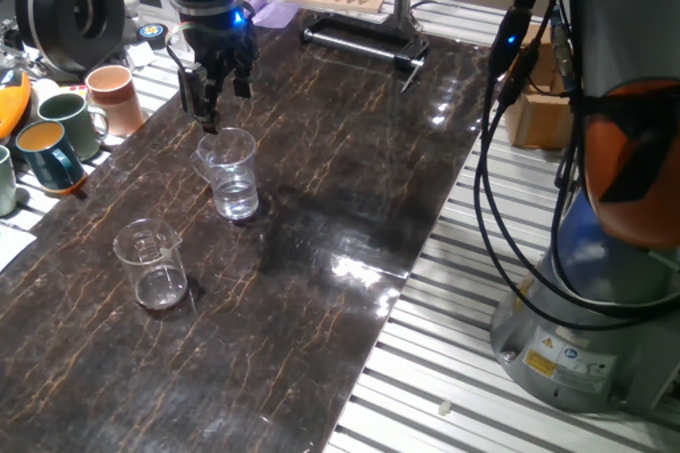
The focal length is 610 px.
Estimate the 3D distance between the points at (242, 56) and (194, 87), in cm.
9.7
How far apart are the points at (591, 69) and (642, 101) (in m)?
0.048
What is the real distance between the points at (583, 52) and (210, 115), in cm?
45.2
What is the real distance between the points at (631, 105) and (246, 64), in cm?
48.8
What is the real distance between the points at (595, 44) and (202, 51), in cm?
43.6
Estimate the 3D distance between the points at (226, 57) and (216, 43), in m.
0.050
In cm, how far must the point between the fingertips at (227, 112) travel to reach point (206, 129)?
5.6
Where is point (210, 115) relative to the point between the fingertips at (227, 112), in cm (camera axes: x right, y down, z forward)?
-1.5, 1.4, -5.3
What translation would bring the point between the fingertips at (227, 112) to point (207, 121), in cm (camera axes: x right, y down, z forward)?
-1.9, 2.3, -5.2
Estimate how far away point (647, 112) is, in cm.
46.5
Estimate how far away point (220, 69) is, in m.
0.755
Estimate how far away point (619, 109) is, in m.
0.478
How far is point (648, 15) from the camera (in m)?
0.442
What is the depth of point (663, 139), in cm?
46.5
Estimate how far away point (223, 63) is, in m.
0.752
